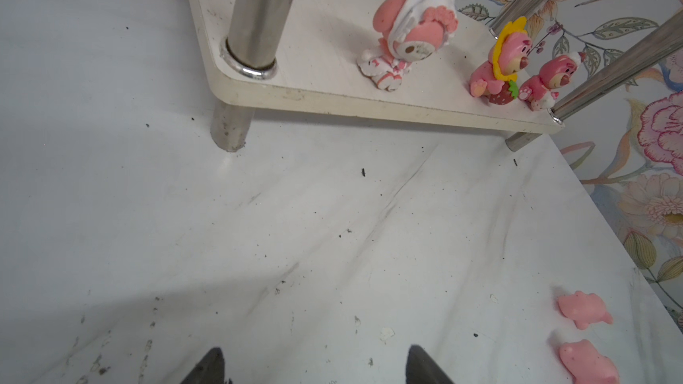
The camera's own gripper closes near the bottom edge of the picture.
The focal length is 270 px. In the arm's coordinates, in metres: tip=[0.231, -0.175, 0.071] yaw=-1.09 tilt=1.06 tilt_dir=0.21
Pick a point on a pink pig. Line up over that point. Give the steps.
Pink pig: at (592, 368)
Spot straight below the gripper: (261, 370)
Offset right in the image ≈ 0.299 m
Offset up in the image ≈ 0.002 m
Image right, in the arm's axes = (cos(yaw), sin(yaw)) = (cos(-1.09), sin(-1.09)) = (0.462, -0.887)
Image up, in the arm's axes = (-sin(yaw), cos(yaw)) = (0.887, 0.462)
Move = offset right × image right + offset up × image up = 0.299 × (0.462, -0.887) + 0.002 × (0.887, 0.462) = (0.140, -0.264) m
Target = tip + move = (0.231, -0.175) + (0.140, -0.264) = (0.371, -0.439) m
Length of the move = √(0.140² + (-0.264)²) = 0.299 m
Lined up before moving (within 0.02 m)? 0.299 ≥ 0.02, so no
